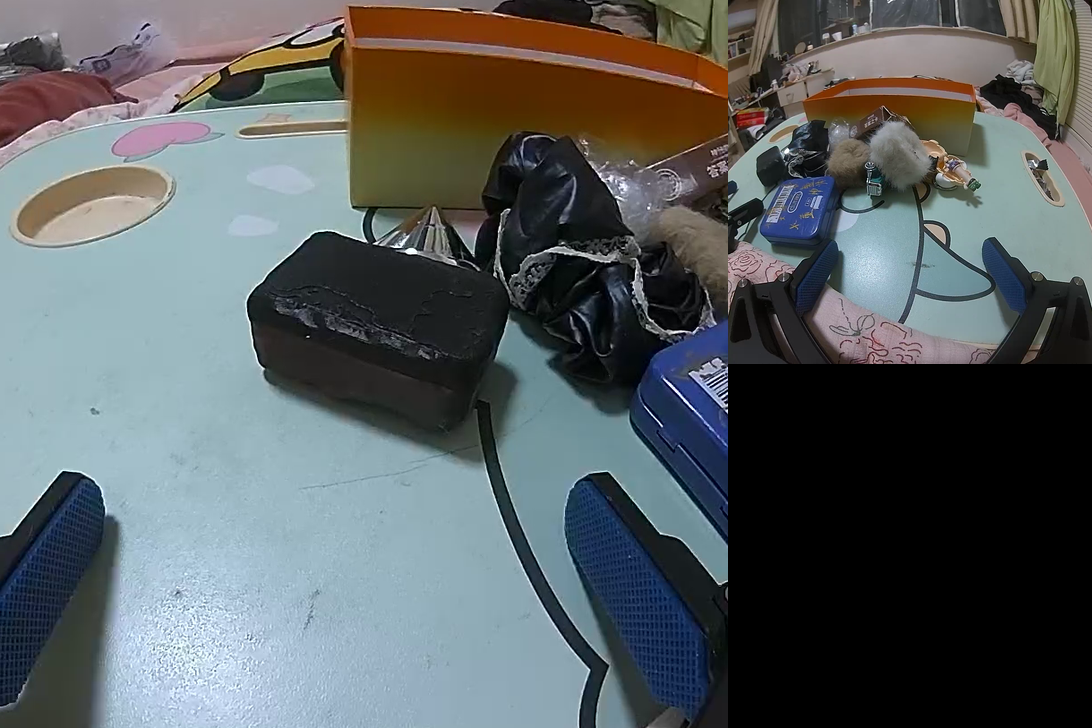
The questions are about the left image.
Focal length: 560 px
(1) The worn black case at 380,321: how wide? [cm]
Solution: To grasp the worn black case at 380,321, the gripper must open about 5.8 cm.
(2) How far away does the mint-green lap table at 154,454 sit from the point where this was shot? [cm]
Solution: From the lens, the mint-green lap table at 154,454 is about 12.1 cm away.
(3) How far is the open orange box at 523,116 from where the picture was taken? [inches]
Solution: The open orange box at 523,116 has a depth from the camera of 7.0 in.
